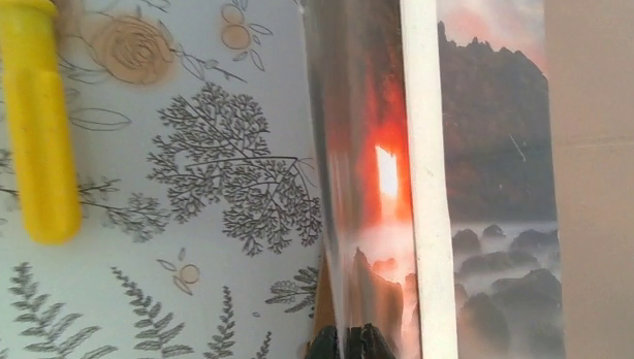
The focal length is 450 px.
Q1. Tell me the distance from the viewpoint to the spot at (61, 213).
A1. 15.1 cm.

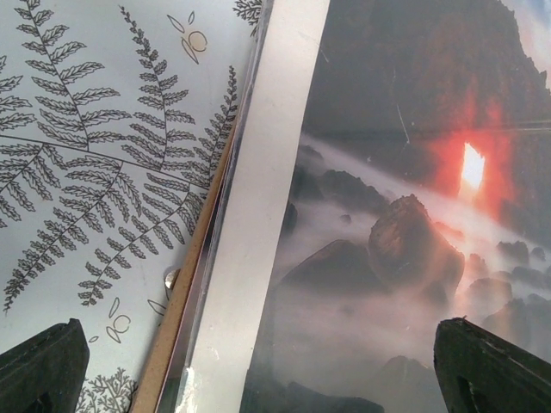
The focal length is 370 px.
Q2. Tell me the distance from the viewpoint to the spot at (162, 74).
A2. 12.9 cm.

